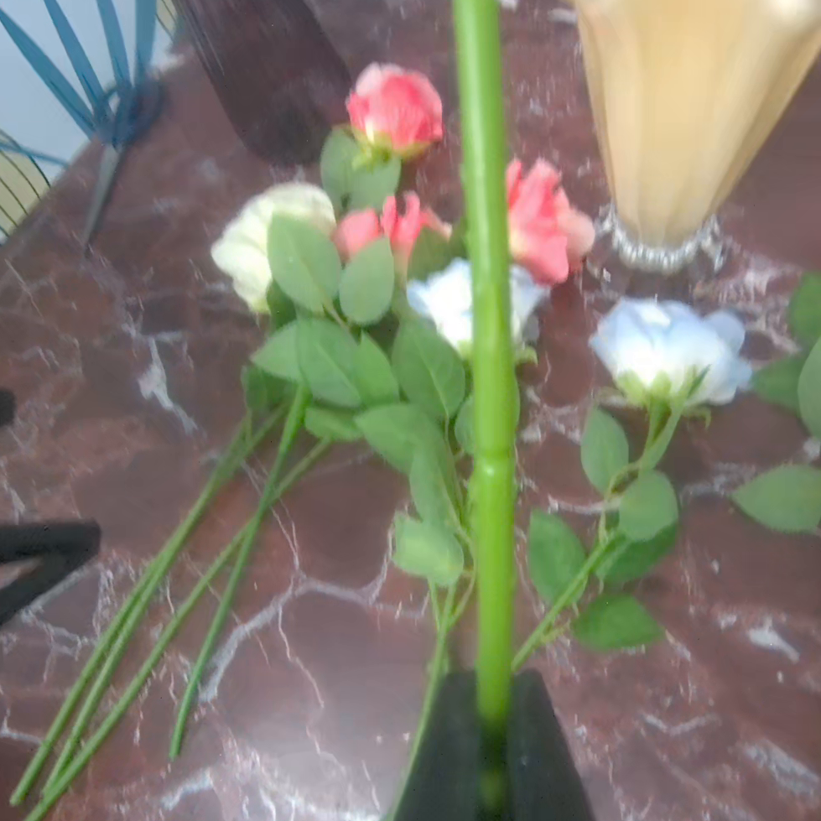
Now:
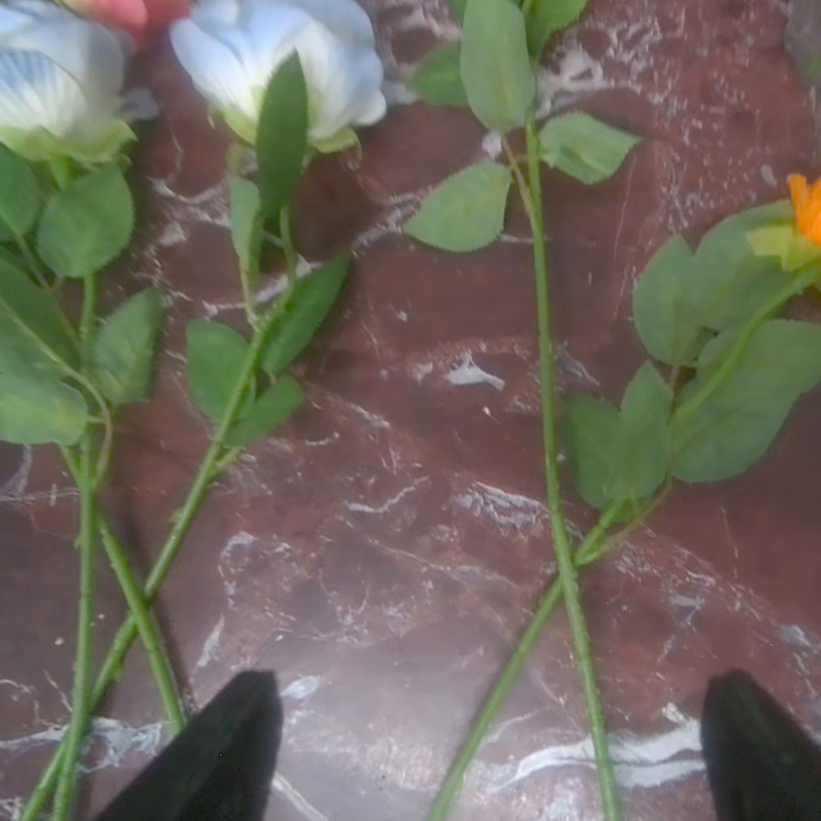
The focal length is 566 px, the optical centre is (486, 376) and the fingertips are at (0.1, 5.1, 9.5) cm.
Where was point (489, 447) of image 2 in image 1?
[777, 710]
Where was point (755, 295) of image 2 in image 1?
out of view
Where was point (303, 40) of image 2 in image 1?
[705, 347]
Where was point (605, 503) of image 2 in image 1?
out of view
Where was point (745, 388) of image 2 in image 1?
out of view
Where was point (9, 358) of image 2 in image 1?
[433, 513]
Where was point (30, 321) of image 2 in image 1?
[447, 487]
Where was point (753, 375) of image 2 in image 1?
out of view
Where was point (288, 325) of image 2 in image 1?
[623, 544]
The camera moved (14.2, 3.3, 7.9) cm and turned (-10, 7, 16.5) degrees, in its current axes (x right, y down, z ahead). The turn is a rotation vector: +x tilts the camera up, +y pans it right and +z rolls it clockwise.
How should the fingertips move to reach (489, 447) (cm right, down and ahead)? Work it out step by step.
Match in image 1: (777, 710)
Lens distortion: small
Corrected for the turn = (777, 710) rotated by (10, -7, -16.5) degrees = (737, 502)
Parallax in x = 737 − 489 = 248 px
Pixels from centre = 737 − 486 = 251 px
Depth = (focal length × move right − pixels from centre × move ahead) / parallax = (566 × 14.2 − 251 × 7.9) / 248 = (8037.2 − 1982.9) / 248 = 6054.3 / 248 = 24.4 cm
Right of the camera ≈ 0.1 cm
Down from the camera ≈ 2.8 cm
From the fingertips = (right, down, depth) − fingertips = (0.1, 2.8, 24.4) − (0.1, 5.1, 9.5) = (0.0, -2.3, 14.9) cm
Between the fingers? no
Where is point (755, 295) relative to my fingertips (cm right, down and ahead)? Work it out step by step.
Match in image 1: out of view, so can't triangulate
Depth ≈ 23.4 cm
Right of the camera ≈ 11.1 cm
Down from the camera ≈ -3.1 cm
From the fingertips = (right, down, depth) − fingertips = (11.1, -3.1, 23.4) − (0.1, 5.1, 9.5) = (11.0, -8.2, 13.9) cm
Between the fingers? no
